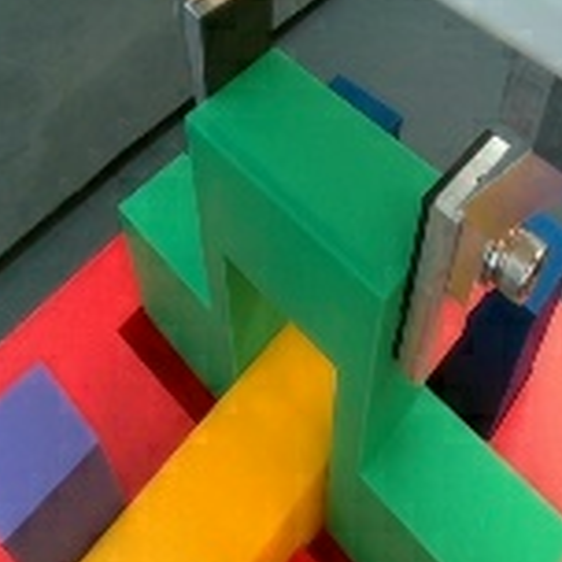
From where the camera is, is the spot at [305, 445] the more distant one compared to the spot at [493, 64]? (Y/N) N
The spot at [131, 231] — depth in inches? 8.4
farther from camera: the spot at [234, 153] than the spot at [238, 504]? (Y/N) N
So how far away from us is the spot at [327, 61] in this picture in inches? 16.7
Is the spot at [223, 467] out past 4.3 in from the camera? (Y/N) Y
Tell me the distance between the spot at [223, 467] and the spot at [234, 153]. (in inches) 2.9
